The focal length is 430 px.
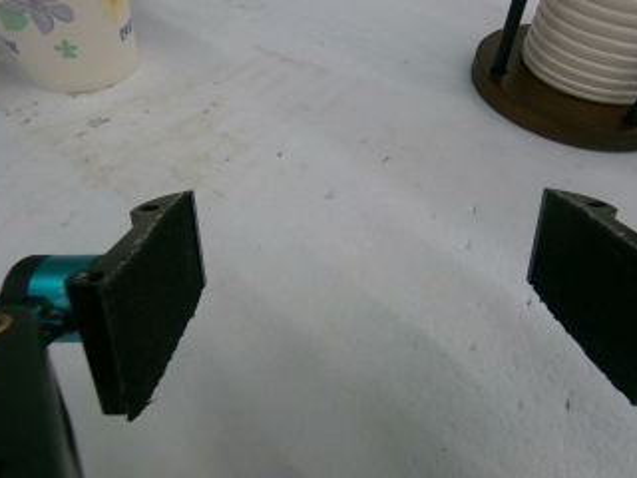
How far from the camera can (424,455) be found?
10.8 centimetres

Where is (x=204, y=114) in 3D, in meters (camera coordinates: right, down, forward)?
(-0.052, -0.057, 0.198)

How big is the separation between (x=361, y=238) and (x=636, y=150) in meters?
0.139

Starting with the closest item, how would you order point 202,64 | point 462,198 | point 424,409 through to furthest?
point 424,409, point 462,198, point 202,64

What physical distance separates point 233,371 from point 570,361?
98mm

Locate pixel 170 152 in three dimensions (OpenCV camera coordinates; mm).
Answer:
(-61, -36, 180)

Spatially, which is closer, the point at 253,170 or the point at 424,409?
the point at 424,409

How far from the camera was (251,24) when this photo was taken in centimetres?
25.9

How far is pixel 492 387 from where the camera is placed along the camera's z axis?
0.119 m

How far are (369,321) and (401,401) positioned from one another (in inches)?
1.00

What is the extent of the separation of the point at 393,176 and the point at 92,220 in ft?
0.373

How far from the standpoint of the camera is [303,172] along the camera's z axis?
0.175 m

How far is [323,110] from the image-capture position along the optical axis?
0.203 m

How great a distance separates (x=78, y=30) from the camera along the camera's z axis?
0.613 feet

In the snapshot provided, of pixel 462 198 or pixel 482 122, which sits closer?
pixel 462 198

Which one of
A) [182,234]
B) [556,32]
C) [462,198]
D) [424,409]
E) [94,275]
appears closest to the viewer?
[94,275]

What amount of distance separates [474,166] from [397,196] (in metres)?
0.040

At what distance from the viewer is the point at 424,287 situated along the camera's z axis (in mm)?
140

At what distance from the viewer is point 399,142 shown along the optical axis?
0.190 metres

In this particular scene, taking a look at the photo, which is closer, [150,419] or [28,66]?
[150,419]

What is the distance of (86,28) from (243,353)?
159 mm

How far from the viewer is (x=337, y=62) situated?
0.761 feet

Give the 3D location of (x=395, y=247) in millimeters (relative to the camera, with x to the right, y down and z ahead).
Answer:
(27, 3, 151)
